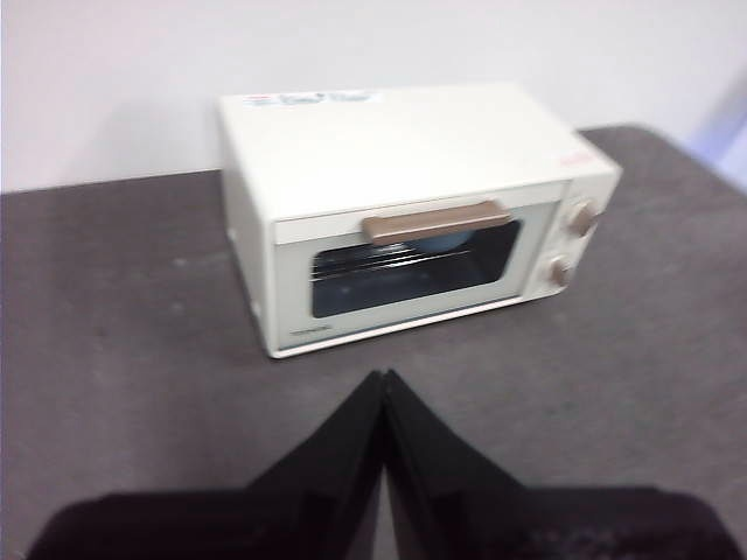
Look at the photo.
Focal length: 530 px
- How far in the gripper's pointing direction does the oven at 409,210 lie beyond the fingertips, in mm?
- 336 mm
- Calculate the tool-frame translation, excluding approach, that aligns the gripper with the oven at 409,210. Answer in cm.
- right by 2.2 cm, down by 3.0 cm
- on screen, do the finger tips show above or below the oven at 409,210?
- below
